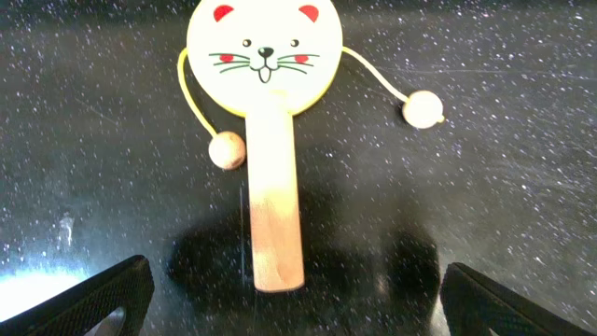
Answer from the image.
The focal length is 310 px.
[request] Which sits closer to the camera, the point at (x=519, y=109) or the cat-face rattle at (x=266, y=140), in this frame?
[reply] The cat-face rattle at (x=266, y=140) is in front.
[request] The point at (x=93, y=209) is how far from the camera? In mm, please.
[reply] Its depth is about 102 mm.
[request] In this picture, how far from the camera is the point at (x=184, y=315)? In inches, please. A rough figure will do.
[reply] It's about 4 in away.
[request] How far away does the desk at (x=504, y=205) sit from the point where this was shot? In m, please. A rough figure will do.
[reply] Somewhere near 0.10 m.
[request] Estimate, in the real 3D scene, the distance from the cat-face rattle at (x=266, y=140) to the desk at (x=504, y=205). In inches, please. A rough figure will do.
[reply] That's roughly 3 in.
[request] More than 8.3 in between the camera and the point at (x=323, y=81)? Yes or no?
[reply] No.
